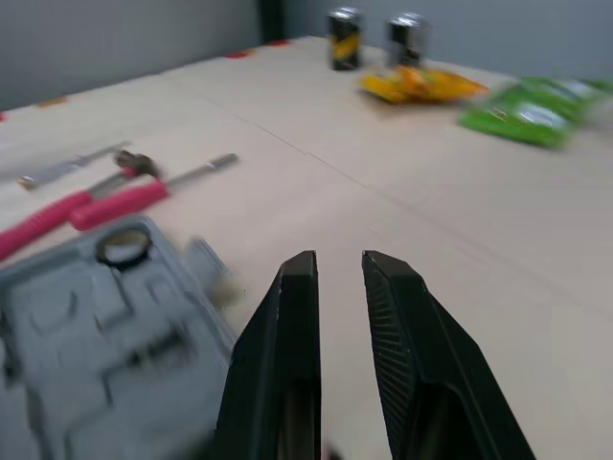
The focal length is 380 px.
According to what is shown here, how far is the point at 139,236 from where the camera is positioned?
1.020 feet

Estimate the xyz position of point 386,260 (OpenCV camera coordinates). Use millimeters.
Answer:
(19, 7, 89)

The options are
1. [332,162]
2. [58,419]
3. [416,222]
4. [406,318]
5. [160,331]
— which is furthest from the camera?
[332,162]

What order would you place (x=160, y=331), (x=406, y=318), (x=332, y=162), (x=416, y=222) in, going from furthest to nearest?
(x=332, y=162) → (x=416, y=222) → (x=160, y=331) → (x=406, y=318)

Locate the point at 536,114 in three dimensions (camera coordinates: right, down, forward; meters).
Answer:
(0.249, -0.127, 0.400)

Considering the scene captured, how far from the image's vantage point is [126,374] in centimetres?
21.0

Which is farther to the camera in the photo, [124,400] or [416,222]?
[416,222]

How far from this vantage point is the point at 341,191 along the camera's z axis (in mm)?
365

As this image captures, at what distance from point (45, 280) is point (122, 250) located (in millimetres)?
58

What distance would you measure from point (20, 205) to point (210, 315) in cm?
28.8

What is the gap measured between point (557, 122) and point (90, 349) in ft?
1.53

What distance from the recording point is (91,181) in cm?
40.9

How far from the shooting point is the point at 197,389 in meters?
0.20

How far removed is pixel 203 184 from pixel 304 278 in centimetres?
33.4

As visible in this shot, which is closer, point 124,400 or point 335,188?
point 124,400

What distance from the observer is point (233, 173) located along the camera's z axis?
0.40m

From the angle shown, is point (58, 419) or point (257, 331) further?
point (58, 419)

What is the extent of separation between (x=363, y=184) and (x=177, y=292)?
0.21 metres

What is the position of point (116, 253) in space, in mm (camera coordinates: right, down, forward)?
(-147, 17, 289)

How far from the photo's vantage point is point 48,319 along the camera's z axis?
25.0 centimetres

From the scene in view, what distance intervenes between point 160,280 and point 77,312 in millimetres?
57

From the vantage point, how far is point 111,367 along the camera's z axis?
21.4cm

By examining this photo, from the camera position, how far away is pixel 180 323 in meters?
0.23
